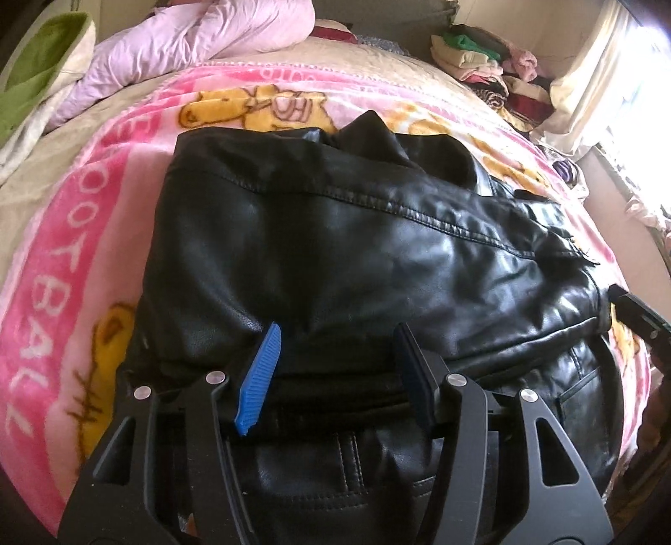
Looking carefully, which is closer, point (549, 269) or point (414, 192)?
point (414, 192)

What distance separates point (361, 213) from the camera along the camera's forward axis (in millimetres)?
137

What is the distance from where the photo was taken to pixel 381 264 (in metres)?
0.13

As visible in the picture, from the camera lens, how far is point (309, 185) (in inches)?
5.33

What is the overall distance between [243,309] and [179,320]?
0.03m

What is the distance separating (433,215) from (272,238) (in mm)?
99

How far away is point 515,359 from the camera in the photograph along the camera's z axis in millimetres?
126

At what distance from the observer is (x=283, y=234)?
0.12 meters

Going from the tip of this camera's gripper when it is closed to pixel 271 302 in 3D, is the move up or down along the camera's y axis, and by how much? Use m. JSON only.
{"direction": "up", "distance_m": 0.019}

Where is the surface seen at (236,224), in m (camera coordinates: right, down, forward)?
(-0.048, -0.021, 0.119)

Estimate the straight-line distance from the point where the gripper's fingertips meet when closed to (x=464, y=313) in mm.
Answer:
73

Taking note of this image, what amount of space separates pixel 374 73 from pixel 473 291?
76.7 cm

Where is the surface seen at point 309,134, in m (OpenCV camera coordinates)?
(-0.023, -0.119, 0.209)

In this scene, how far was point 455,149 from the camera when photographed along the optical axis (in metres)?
0.26

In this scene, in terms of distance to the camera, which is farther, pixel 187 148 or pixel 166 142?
pixel 166 142

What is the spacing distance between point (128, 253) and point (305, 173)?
12.9 cm

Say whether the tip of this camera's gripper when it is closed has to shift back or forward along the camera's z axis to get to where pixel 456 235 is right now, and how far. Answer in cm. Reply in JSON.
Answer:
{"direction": "forward", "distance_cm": 2.3}

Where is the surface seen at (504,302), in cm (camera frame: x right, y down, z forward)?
(11.1, 2.3, 14.3)

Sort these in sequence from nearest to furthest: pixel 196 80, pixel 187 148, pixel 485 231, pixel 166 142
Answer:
pixel 187 148 → pixel 485 231 → pixel 166 142 → pixel 196 80

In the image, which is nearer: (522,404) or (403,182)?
(522,404)

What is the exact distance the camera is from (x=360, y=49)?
0.94 meters

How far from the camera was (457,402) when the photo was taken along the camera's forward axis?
6.3cm

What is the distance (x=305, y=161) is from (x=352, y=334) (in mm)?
101

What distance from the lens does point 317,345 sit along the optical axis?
111mm

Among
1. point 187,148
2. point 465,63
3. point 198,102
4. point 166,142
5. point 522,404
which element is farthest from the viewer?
point 465,63

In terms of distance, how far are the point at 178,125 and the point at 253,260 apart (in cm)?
24.3

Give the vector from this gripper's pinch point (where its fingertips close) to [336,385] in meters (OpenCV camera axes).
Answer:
(0.001, 0.017, -0.026)
